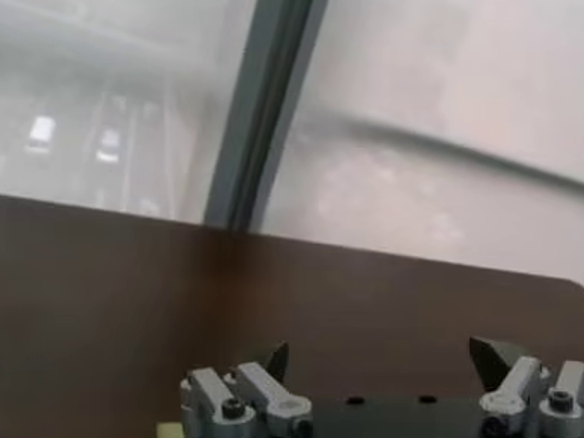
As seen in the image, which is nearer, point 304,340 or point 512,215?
point 304,340

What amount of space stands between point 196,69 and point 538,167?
674 mm

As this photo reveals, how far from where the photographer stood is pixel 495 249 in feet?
3.35

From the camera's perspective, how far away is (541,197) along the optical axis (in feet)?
3.23

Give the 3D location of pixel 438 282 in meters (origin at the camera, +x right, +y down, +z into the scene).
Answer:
(0.220, 0.094, 0.716)

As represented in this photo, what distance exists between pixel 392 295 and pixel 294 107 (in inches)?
13.41

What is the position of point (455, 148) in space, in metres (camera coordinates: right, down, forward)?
(0.304, -0.132, 0.892)

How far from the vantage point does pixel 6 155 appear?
29.57 inches

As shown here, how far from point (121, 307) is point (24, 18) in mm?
421

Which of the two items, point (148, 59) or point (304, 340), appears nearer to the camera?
point (304, 340)

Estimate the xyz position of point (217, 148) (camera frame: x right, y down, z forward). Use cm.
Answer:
(-11.4, -11.1, 81.2)

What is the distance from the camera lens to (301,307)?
1.867 feet

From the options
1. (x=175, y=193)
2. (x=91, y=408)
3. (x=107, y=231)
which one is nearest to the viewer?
(x=91, y=408)

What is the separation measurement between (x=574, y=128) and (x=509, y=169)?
0.510ft

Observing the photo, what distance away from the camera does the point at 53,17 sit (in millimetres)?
686

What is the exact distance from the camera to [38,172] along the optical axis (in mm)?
770

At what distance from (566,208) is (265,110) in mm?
693

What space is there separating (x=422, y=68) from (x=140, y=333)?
1.991ft

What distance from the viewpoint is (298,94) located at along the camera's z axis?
0.79 metres

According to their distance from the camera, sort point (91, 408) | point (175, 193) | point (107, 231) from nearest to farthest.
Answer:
1. point (91, 408)
2. point (107, 231)
3. point (175, 193)

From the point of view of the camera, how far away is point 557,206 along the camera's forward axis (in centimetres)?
100.6

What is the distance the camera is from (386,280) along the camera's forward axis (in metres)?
0.68

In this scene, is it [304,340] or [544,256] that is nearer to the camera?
[304,340]
